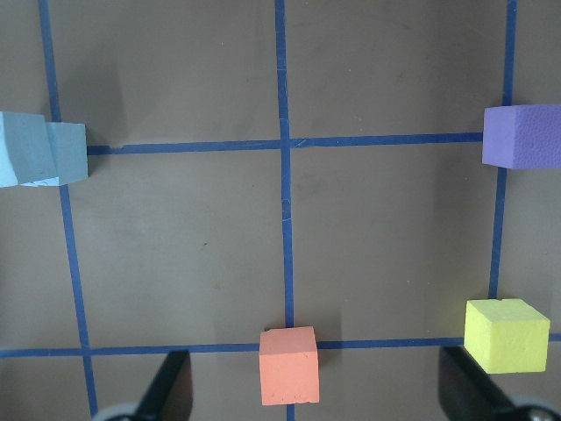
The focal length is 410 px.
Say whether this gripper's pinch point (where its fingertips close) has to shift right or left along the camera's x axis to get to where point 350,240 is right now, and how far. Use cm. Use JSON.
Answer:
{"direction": "right", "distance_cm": 6.5}

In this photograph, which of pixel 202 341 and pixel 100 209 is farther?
pixel 202 341

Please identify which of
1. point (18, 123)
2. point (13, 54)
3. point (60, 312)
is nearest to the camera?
point (18, 123)

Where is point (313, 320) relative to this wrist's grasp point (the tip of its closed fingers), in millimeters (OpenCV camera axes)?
(25, 72, 319)

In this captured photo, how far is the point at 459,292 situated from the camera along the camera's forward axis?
0.47m

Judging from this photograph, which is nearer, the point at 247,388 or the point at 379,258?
the point at 379,258

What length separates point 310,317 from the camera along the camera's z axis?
0.48 metres

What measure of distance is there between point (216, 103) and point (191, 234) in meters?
0.15

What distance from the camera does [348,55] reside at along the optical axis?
0.42 m

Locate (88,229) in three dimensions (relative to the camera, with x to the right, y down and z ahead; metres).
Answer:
(-0.219, 0.021, 0.460)

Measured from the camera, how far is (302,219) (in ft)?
1.50

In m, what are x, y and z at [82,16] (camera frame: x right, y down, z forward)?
(-0.205, -0.200, 0.418)

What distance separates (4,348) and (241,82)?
1.388 feet

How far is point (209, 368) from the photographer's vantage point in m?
0.49

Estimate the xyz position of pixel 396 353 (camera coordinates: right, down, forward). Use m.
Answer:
(0.136, 0.170, 0.487)

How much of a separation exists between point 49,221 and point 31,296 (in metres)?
0.09

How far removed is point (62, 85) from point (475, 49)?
1.427 feet

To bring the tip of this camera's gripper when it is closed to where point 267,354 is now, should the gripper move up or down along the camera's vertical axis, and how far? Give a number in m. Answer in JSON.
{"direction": "down", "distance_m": 0.093}

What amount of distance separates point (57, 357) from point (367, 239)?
0.40 m

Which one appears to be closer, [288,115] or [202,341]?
[288,115]

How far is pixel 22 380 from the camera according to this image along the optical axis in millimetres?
495

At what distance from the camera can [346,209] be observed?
454mm

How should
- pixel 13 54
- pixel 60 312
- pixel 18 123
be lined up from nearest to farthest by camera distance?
pixel 18 123, pixel 13 54, pixel 60 312

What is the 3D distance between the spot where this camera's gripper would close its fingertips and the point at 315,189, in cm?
30.2

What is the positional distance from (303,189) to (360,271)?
0.12 metres

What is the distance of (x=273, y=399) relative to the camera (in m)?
0.43

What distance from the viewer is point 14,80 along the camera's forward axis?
0.43m
